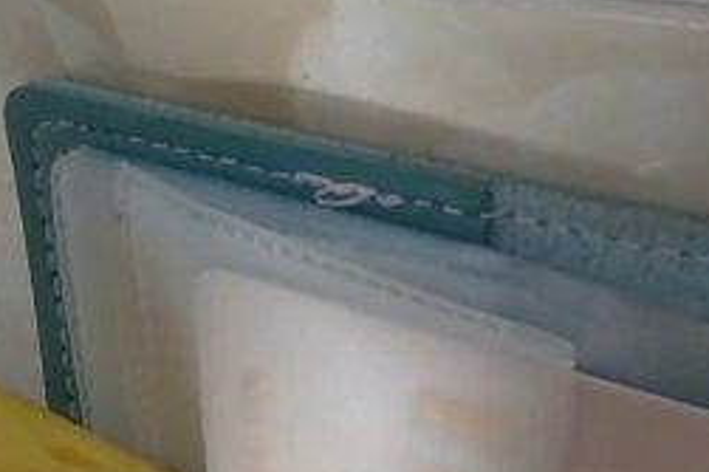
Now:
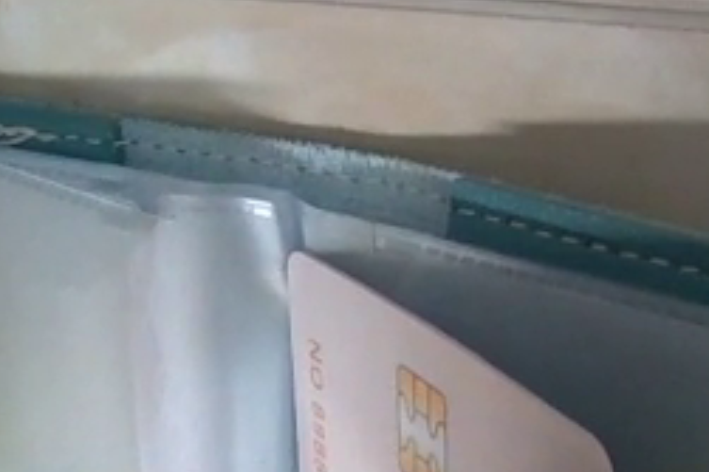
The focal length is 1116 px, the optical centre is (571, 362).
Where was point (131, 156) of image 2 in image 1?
[502, 235]
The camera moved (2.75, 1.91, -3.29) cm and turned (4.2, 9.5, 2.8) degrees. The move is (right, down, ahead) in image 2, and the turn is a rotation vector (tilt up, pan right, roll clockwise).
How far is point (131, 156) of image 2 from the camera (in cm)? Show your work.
Same point in image 1: (502, 235)
Lens distortion: small
Without the rotation = (502, 235) rotated by (-4.2, -9.5, -2.8) degrees = (309, 324)
Parallax in x = 309 - 131 = 178 px
Pixels from centre = 309 - 571 = -262 px
Depth = (focal length · move right - pixels from centre · move ahead) / parallax = (1116 · 2.75 - (-262) · (-3.29)) / 178 = (3069 - 861.98) / 178 = 2207.02 / 178 = 12.4 cm
